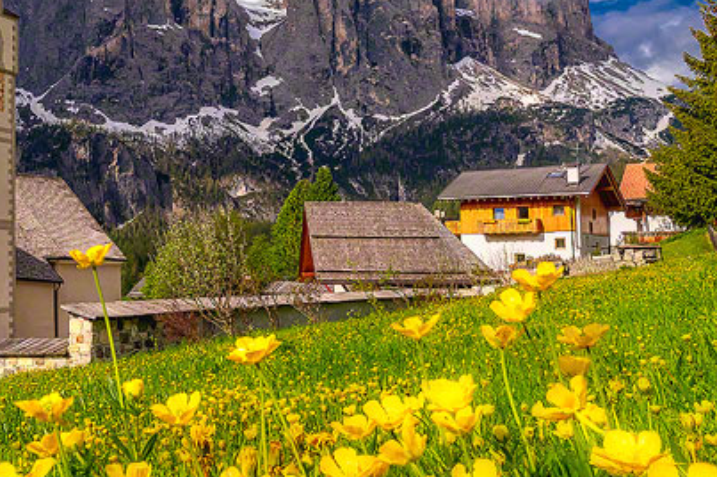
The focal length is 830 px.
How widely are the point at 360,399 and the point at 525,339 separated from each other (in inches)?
117

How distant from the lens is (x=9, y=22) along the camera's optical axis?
29.9m

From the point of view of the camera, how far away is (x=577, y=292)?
531 inches

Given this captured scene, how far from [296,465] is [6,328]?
28.6 m

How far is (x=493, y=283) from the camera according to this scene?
3373cm

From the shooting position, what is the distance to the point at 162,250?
49.9m

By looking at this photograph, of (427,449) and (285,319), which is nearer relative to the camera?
(427,449)

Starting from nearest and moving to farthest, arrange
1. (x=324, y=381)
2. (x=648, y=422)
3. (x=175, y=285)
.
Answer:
(x=648, y=422)
(x=324, y=381)
(x=175, y=285)

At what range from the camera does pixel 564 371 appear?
2.55m

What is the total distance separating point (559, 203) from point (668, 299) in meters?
61.9

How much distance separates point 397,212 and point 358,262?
5054 mm

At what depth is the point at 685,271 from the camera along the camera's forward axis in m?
17.1

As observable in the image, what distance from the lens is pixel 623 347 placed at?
687 cm

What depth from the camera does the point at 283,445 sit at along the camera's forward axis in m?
3.12

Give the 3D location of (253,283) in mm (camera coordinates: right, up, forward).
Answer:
(-4621, -1962, 35788)

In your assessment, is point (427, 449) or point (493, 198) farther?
point (493, 198)

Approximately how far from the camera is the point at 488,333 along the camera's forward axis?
267 centimetres

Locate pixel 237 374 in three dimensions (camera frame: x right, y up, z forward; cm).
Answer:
(-113, -126, 763)

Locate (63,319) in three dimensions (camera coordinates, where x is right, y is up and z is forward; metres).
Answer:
(-12.82, -3.56, 34.52)

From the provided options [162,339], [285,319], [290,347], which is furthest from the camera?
[285,319]

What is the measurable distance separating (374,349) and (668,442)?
6.11 metres

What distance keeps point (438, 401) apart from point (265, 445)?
116cm

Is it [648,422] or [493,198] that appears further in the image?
[493,198]
